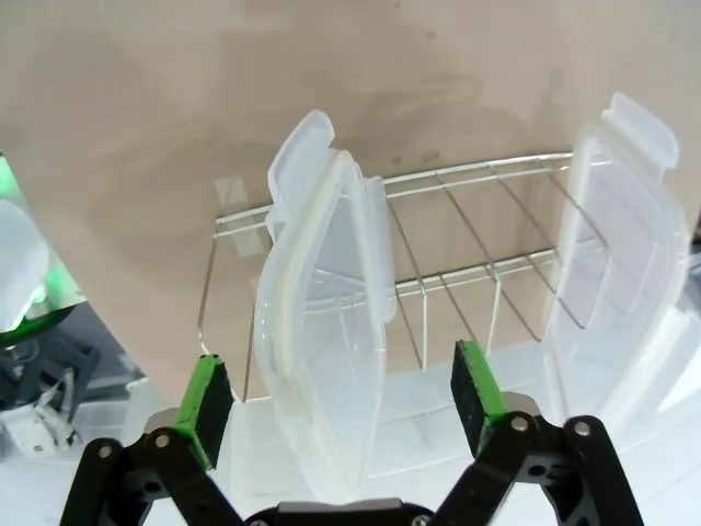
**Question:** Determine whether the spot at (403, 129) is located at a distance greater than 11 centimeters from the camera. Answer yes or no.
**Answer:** Yes

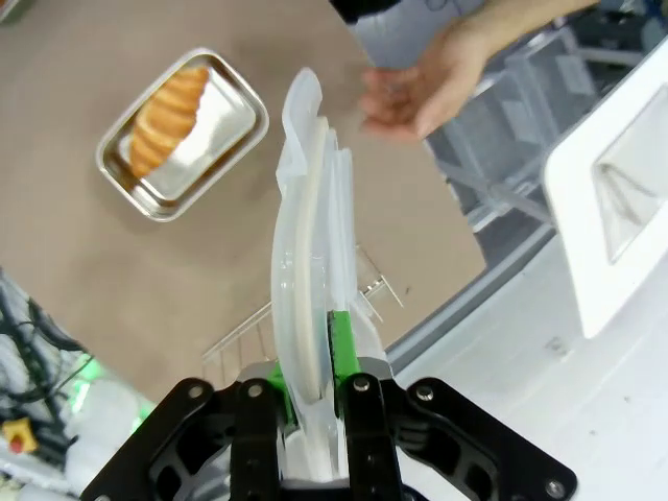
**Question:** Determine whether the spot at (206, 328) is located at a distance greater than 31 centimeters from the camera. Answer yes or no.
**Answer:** Yes

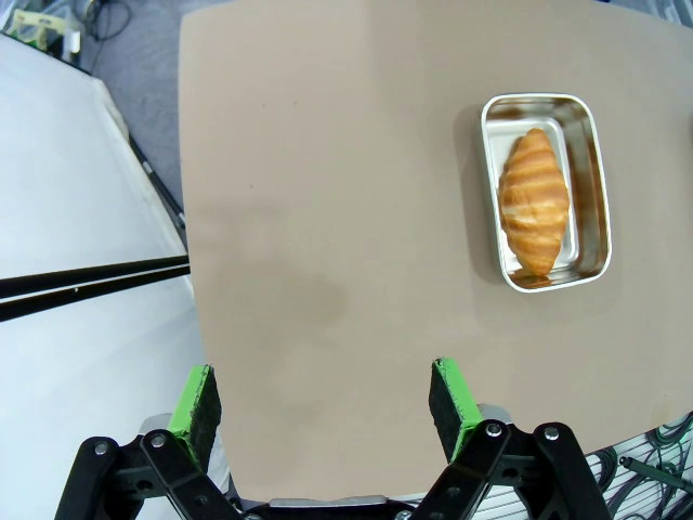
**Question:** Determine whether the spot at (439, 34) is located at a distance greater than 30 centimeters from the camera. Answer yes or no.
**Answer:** Yes

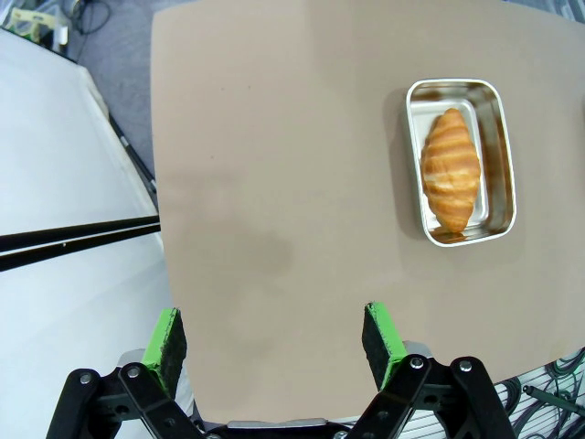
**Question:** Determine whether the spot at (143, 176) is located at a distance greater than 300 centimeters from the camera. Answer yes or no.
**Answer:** No

